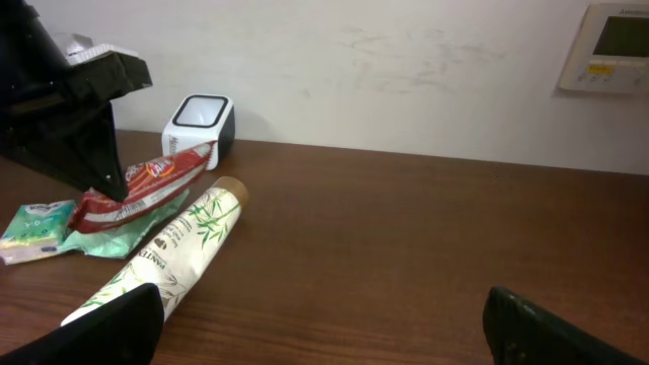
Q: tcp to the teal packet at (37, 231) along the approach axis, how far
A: roughly 8.0 inches
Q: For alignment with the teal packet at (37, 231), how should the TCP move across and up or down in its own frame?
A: left 11.3 inches, down 4.4 inches
